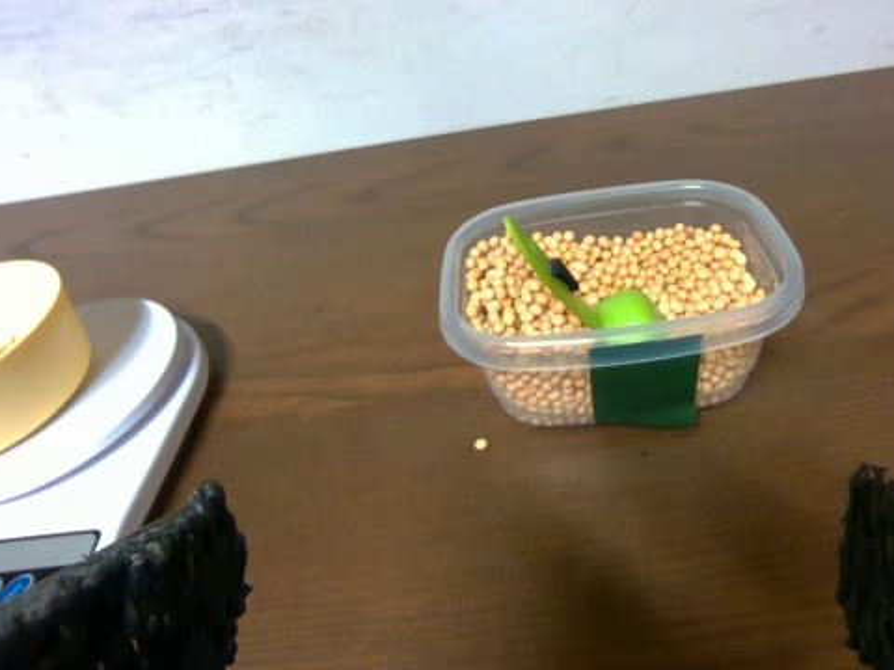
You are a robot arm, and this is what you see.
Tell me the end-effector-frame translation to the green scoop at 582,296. 2.3 centimeters to the right; 3.1 centimeters down; 19.2 centimeters forward.
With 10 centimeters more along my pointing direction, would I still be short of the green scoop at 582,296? Yes.
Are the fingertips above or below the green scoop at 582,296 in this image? Below.
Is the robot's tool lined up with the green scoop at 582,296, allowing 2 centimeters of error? No.
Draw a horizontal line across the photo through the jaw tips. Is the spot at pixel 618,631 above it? No.
